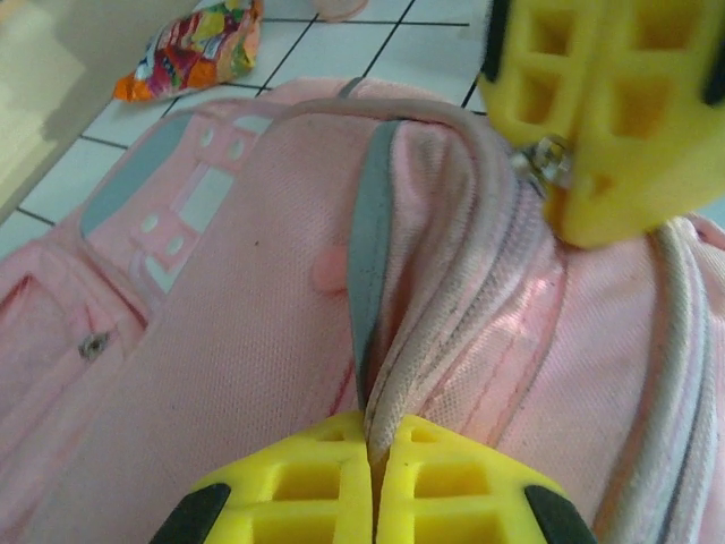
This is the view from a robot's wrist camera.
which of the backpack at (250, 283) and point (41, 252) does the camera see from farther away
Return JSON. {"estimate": "point (41, 252)"}
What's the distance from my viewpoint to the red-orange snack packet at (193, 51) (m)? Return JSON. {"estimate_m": 0.432}
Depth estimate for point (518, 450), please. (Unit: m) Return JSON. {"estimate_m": 0.090}
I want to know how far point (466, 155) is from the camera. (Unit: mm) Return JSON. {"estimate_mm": 97}
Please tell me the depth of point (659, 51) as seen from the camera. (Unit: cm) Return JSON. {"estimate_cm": 7.3}
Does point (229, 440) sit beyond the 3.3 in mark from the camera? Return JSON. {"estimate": true}
